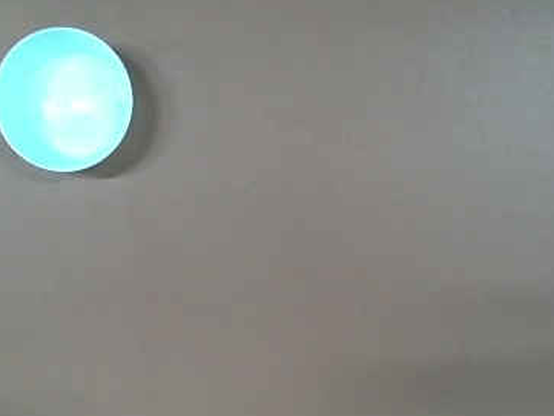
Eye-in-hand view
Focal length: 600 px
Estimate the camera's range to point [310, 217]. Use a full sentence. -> Looking through the camera, point [310, 217] is about 55.2cm away.
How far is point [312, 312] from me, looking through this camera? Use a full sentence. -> The estimated depth of point [312, 312] from the camera is 55.5cm.
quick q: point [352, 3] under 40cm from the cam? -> No
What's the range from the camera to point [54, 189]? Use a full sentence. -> The camera sees point [54, 189] at a depth of 54.2cm.
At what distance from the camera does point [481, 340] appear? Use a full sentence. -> The distance between the camera and point [481, 340] comes out to 56.2cm.
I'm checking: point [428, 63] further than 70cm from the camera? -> No
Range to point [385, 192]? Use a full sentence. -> Seen from the camera, point [385, 192] lies at a depth of 55.4cm.
